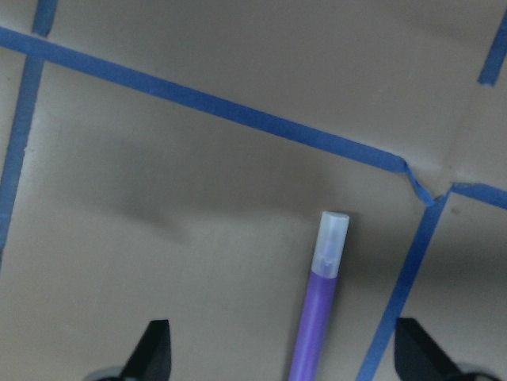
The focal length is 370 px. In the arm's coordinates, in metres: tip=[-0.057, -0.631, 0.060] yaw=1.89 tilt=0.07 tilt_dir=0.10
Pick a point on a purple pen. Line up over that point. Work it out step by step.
Purple pen: pixel (333, 224)
Where the gripper would land: (277, 270)
Offset right in the image: about 0.031 m
Offset up in the image: about 0.031 m
Image right, in the arm's axes = (cos(yaw), sin(yaw)) = (cos(1.89), sin(1.89)) = (-0.314, 0.949)
Image up, in the arm's axes = (-sin(yaw), cos(yaw)) = (-0.949, -0.314)
Move = offset right * image right + offset up * image up = 0.031 * (-0.314, 0.949) + 0.031 * (-0.949, -0.314) = (-0.039, 0.020) m
Target = tip + move = (-0.057, -0.631) + (-0.039, 0.020) = (-0.096, -0.611) m
Distance to move = sqrt((-0.039)^2 + 0.020^2) = 0.044 m
Lined up before moving (within 0.02 m)? 0.044 >= 0.02, so no
